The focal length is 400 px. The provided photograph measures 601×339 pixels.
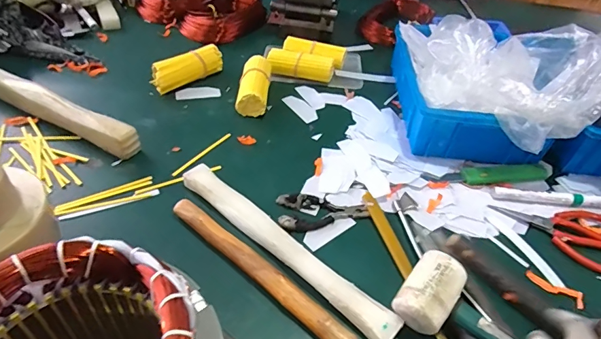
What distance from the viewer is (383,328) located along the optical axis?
1.231 ft

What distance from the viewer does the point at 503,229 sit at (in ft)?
1.630

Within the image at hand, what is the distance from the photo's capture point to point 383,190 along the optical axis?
1.703 feet

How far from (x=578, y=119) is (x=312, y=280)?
0.353 m

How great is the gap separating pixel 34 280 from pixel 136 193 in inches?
10.59

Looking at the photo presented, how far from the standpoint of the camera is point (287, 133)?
60.1 centimetres

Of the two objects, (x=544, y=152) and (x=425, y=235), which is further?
(x=544, y=152)

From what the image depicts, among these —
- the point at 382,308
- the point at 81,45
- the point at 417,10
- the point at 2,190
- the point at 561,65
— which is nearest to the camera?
the point at 2,190

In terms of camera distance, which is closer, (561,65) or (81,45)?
(561,65)

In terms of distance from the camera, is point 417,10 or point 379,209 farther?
point 417,10

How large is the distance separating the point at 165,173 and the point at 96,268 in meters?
0.285

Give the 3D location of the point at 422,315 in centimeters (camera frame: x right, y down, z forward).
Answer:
(11.1, 13.2, 36.6)

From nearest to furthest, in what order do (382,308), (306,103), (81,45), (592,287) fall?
1. (382,308)
2. (592,287)
3. (306,103)
4. (81,45)

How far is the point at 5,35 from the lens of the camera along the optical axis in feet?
2.198

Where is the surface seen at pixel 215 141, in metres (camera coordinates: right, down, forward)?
(-0.120, -0.039, 0.572)

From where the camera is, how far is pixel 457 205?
51.3 cm

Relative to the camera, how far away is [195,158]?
545mm

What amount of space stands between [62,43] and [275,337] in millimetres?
617

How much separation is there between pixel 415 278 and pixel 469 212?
0.163m

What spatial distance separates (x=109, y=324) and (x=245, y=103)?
1.261 ft

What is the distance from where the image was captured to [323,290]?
0.405 m

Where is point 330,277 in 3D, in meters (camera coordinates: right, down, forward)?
(0.031, 0.109, 0.409)

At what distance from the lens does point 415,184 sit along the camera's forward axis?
0.531 meters
